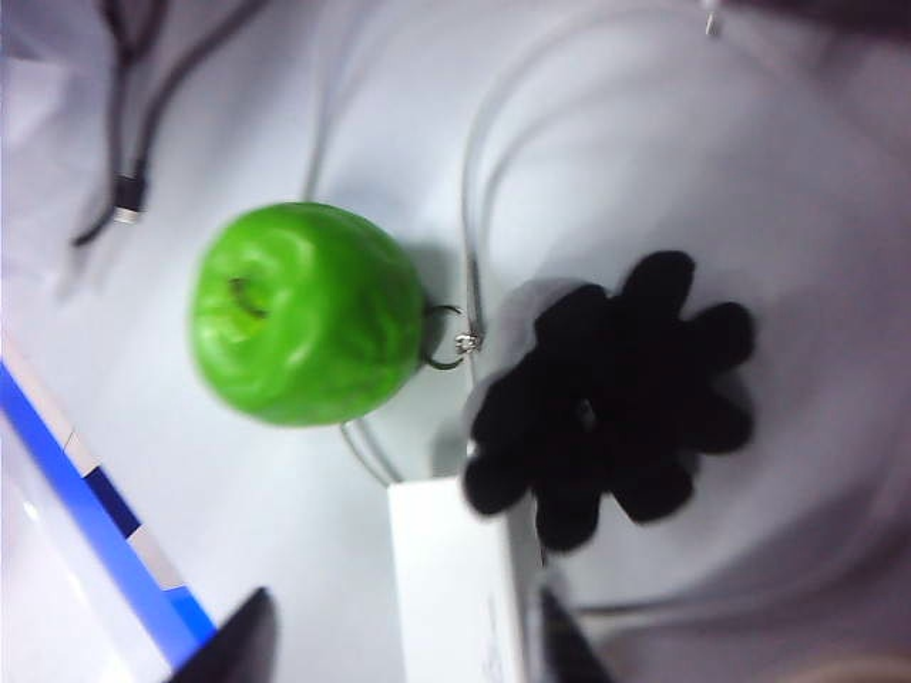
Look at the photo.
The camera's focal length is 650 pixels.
distance from camera to the green apple in cm? Just the number. 19.5
Across, is the green apple bigger than 11 cm? no
